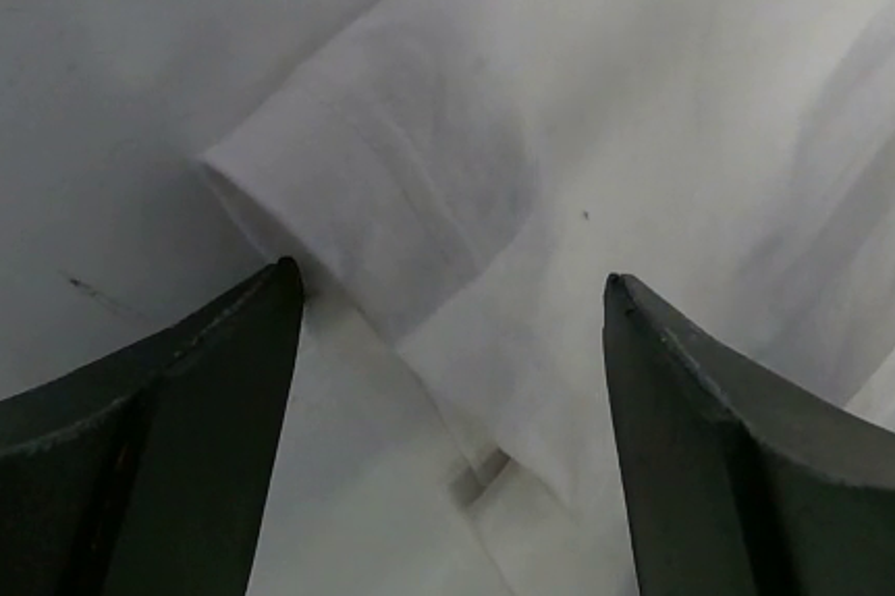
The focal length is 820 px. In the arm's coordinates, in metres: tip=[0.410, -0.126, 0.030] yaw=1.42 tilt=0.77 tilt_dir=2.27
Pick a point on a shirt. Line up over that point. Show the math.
Shirt: pixel (393, 156)
Going straight down, the gripper lands at: (406, 255)
Gap right in the picture: about -0.002 m
Gap up in the picture: about 0.021 m
Picture right, in the arm's axes = (cos(yaw), sin(yaw)) = (cos(1.42), sin(1.42)) = (0.150, 0.989)
Picture up, in the arm's axes = (-sin(yaw), cos(yaw)) = (-0.989, 0.150)
Move = gap right * picture right + gap up * picture up = -0.002 * (0.150, 0.989) + 0.021 * (-0.989, 0.150) = (-0.021, 0.001) m
Goal = tip + move = (0.410, -0.126) + (-0.021, 0.001) = (0.389, -0.125) m
Distance to move = sqrt((-0.021)^2 + 0.001^2) = 0.021 m
Lined up already (within 0.02 m)? 0.021 >= 0.02, so no
